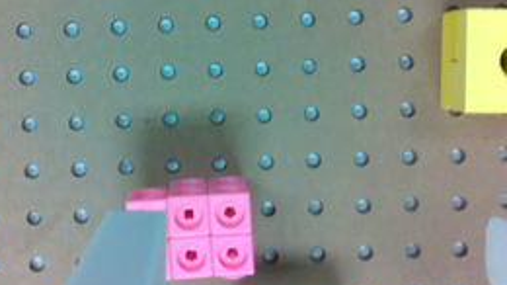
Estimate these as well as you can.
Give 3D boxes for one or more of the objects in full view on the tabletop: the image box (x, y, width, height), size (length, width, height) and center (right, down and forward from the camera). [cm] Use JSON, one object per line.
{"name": "pink plastic block", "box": [209, 176, 43, 60], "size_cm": [2.1, 1.8, 3.9], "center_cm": [-1.3, 2.8, 30.0]}
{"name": "pink plastic block", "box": [168, 178, 43, 60], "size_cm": [2.1, 1.9, 3.8], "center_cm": [-3.2, 2.9, 29.9]}

